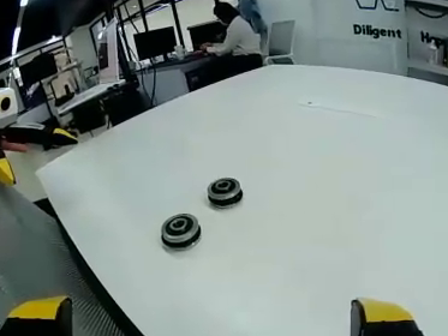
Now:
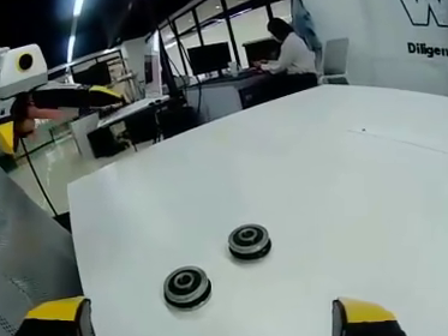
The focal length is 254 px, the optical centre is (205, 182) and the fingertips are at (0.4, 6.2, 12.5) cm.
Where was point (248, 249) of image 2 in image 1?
[223, 195]
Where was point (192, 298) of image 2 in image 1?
[186, 238]
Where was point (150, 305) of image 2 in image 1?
[149, 251]
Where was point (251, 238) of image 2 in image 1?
[226, 187]
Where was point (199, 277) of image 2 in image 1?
[191, 222]
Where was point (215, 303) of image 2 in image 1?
[205, 242]
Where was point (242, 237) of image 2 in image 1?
[218, 187]
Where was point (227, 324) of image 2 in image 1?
[219, 263]
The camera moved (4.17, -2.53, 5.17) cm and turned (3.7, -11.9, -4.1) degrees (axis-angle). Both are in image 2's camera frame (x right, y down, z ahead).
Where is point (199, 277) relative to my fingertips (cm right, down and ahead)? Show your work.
In image 1: (191, 222)
Lens distortion: small
With the camera's turn undone = (191, 222) rotated by (-3.7, 11.9, 4.1) degrees = (241, 240)
Disparity in x = 241 - 199 = 42 px
Pixels from centre = 241 - 205 = 36 px
Depth = (focal length * move right - pixels from centre * move ahead) / disparity = (254 * 4.17 - 36 * 5.17) / 42 = (1059.18 - 186.12) / 42 = 873.06 / 42 = 20.8 cm
Right of the camera ~ -0.5 cm
Down from the camera ~ 8.2 cm
Offset = (right, down, depth) - fingertips = (-0.5, 8.2, 20.8) - (0.4, 6.2, 12.5) = (-0.9, 2.0, 8.3) cm
Between the fingers? no
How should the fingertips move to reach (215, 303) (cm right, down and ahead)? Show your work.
In image 1: (205, 242)
Lens distortion: too large to triangulate
Depth ~ 20.8 cm
Right of the camera ~ 0.9 cm
Down from the camera ~ 10.7 cm
Offset = (right, down, depth) - fingertips = (0.9, 10.7, 20.8) - (0.4, 6.2, 12.5) = (0.5, 4.5, 8.3) cm
Between the fingers? no
